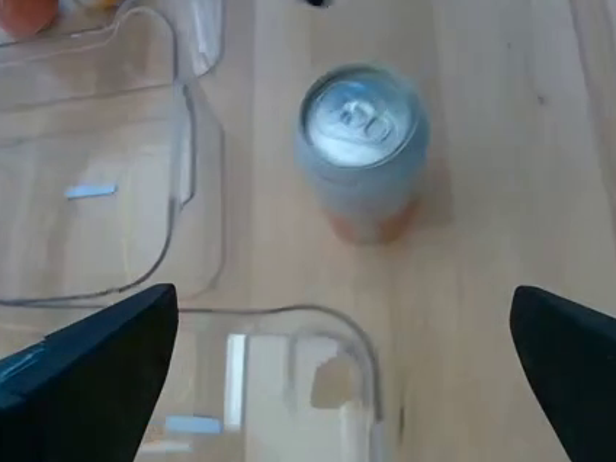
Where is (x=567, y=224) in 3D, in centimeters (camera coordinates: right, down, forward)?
(16.7, -0.4, 30.9)

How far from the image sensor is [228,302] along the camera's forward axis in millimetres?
329

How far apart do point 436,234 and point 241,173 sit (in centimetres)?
14.8

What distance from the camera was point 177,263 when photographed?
34.2 cm

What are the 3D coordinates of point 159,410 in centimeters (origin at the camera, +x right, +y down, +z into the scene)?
(-10.2, 12.3, 31.7)

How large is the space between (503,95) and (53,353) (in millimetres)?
344

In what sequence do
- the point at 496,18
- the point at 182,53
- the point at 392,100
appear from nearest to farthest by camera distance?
the point at 392,100 < the point at 496,18 < the point at 182,53

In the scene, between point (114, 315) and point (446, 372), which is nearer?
point (114, 315)

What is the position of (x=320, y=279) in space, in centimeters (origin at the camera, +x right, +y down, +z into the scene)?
(0.8, 3.3, 32.4)

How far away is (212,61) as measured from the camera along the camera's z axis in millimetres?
384

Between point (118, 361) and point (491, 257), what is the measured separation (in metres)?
0.28

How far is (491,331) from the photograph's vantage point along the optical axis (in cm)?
29.8

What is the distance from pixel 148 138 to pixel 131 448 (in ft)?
1.07

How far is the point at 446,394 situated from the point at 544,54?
0.25m

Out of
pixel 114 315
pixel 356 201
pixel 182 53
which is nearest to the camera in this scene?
pixel 114 315

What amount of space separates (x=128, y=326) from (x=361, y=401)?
244 millimetres

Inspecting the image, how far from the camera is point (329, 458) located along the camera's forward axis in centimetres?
29.3

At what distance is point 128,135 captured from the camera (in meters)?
0.38

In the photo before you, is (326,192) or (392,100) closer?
(392,100)

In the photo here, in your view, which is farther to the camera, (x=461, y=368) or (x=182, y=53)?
(x=182, y=53)

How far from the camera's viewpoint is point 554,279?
0.30 m

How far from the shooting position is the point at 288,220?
33.9cm

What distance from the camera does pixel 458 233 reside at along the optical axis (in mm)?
318
